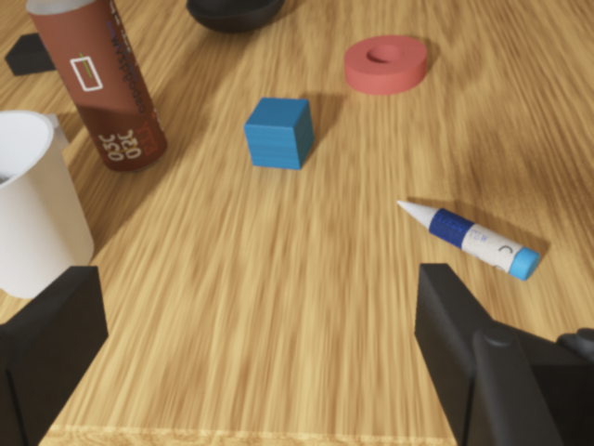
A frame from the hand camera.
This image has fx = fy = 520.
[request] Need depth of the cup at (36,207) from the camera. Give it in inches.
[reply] 11.3
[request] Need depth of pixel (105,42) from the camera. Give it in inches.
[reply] 13.4
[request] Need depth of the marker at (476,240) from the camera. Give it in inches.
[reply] 11.6
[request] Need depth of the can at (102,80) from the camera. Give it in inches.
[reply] 13.8
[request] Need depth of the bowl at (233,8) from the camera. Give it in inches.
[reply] 23.7
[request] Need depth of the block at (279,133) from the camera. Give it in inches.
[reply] 14.3
